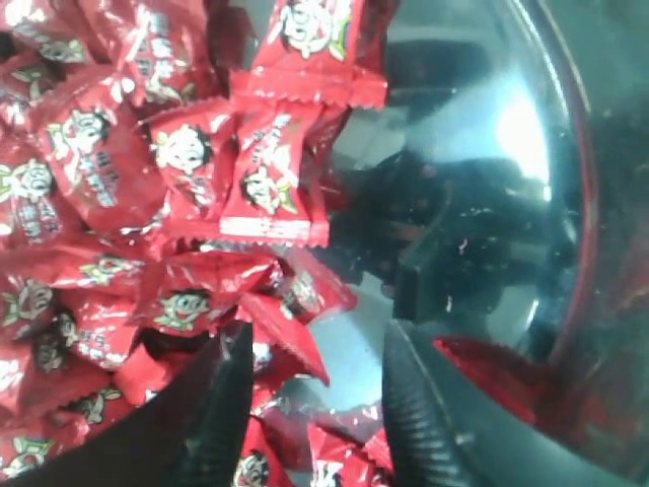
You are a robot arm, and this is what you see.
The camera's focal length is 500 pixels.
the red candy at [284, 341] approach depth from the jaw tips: 1.0 centimeters
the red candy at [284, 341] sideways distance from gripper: 0.9 centimeters to the left
